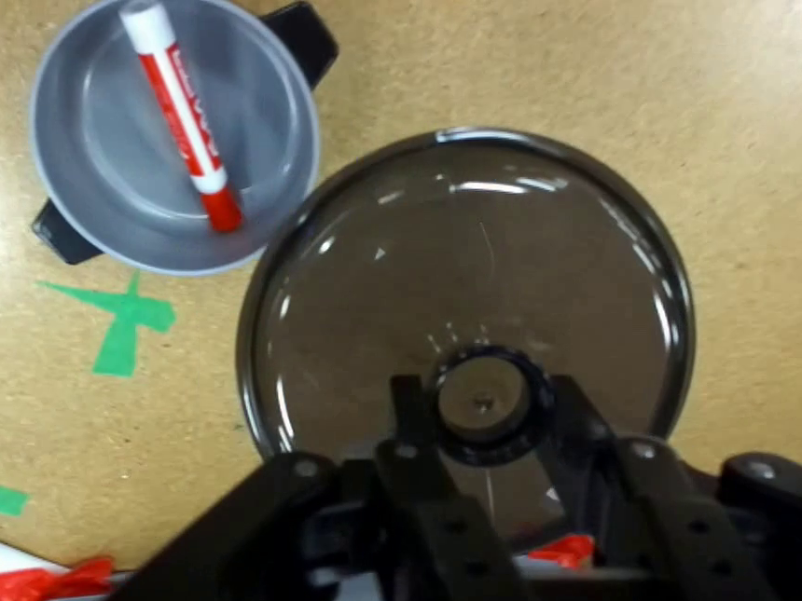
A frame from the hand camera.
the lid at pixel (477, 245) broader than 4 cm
Yep.

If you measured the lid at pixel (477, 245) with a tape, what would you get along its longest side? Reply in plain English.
The physical length of the lid at pixel (477, 245) comes to roughly 12.3 cm.

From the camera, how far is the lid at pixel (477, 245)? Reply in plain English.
From the lens, the lid at pixel (477, 245) is about 18.6 cm away.

